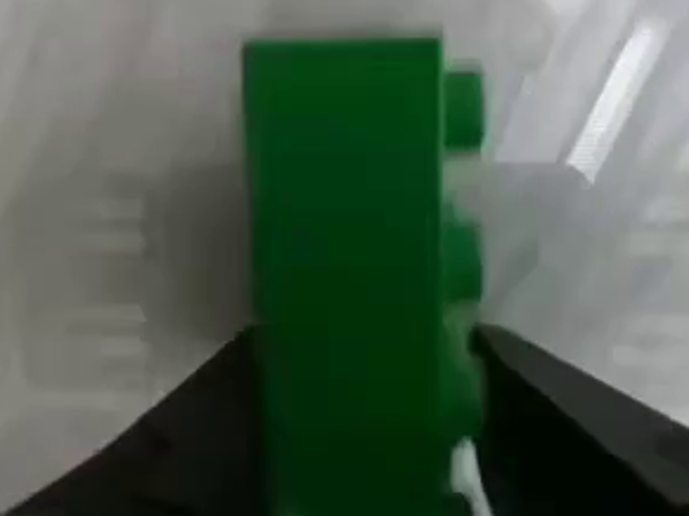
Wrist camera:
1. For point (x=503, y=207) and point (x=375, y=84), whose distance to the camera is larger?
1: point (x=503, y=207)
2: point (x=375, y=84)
1: point (x=503, y=207)
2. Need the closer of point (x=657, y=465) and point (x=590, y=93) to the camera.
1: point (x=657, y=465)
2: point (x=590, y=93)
1: point (x=657, y=465)
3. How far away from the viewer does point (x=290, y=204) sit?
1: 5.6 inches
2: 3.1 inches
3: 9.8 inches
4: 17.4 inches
2: 3.1 inches
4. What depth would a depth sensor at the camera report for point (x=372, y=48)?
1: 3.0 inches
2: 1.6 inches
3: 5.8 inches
1: 3.0 inches
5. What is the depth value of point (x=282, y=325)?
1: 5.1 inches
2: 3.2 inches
2: 3.2 inches
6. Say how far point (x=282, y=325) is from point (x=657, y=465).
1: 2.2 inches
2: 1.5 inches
2: 1.5 inches
